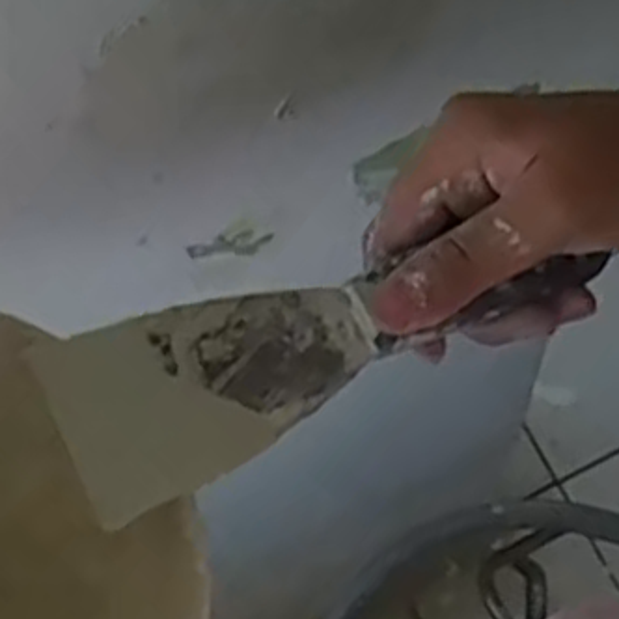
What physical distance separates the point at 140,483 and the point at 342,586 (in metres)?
1.079

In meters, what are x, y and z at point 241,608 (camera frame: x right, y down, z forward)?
(-0.107, 0.469, 1.877)

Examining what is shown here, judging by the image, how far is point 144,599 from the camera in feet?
1.109

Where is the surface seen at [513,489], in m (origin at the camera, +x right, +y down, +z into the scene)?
(0.331, 0.292, 1.925)

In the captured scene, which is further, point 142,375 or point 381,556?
point 381,556

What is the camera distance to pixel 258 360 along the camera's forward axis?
1.151ft

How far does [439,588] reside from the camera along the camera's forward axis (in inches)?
74.01

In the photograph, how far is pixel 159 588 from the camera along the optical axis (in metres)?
0.333

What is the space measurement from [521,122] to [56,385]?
15.7 cm

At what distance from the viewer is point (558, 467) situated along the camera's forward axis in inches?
79.30

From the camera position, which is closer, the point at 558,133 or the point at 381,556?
the point at 558,133

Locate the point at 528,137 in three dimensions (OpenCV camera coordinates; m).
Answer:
(0.065, -0.051, 0.359)

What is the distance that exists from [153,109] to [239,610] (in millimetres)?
1522

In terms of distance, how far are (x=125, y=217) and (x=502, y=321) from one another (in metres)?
0.189

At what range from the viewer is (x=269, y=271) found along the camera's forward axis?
0.598 metres

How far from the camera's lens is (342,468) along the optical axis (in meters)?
1.327

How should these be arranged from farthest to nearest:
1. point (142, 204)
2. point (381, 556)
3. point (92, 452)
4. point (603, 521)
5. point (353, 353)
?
1. point (381, 556)
2. point (603, 521)
3. point (142, 204)
4. point (353, 353)
5. point (92, 452)

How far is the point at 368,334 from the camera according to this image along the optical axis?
361mm

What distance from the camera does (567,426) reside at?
78.39 inches

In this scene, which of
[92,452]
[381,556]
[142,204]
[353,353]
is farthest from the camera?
[381,556]

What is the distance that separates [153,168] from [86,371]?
0.577 feet

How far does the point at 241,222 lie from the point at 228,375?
0.235m

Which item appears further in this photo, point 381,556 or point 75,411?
point 381,556
